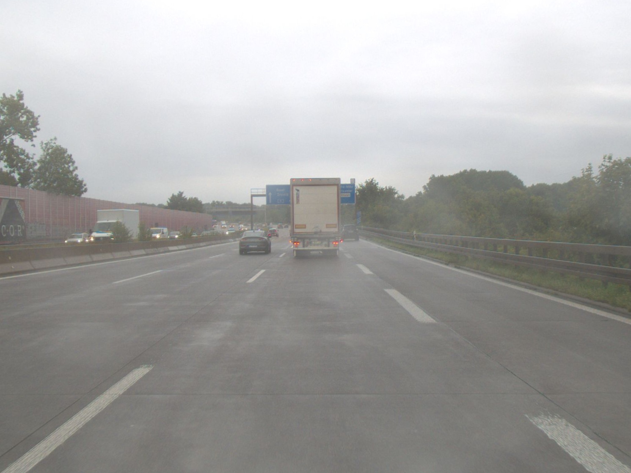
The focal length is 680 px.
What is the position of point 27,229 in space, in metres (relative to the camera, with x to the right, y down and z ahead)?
(-21.82, -0.50, 52.42)

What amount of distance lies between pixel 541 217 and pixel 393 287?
189ft

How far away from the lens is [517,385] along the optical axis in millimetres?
6774

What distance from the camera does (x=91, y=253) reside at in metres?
33.0

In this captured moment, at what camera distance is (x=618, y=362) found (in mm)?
7847

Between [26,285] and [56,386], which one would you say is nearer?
[56,386]

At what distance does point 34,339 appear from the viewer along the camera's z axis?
383 inches

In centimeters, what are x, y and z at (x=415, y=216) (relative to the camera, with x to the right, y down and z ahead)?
(1009, -190, 6837)

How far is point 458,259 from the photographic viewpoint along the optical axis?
29515 mm

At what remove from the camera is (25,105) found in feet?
264

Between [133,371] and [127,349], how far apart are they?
4.60ft

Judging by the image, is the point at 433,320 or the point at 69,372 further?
the point at 433,320

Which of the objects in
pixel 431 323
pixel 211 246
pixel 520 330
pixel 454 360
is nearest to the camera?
pixel 454 360

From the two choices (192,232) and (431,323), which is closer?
(431,323)

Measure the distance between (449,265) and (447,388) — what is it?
69.9ft

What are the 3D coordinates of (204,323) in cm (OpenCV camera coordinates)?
(-179, 134, 1111)

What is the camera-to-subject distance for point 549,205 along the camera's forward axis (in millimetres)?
70598

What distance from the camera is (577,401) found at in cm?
615

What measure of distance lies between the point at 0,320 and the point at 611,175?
21.3 m

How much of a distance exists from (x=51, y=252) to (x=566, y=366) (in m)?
24.6

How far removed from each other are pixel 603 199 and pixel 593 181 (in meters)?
2.79

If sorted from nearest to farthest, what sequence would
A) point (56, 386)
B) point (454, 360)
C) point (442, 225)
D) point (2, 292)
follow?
point (56, 386)
point (454, 360)
point (2, 292)
point (442, 225)

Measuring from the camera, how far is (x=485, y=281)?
64.2 feet
